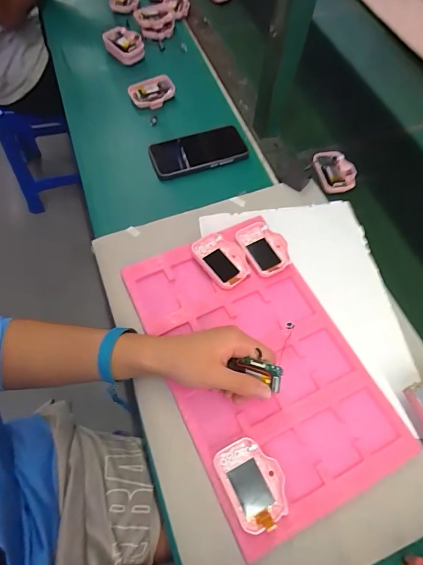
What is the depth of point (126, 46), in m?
0.72
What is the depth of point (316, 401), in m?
0.44
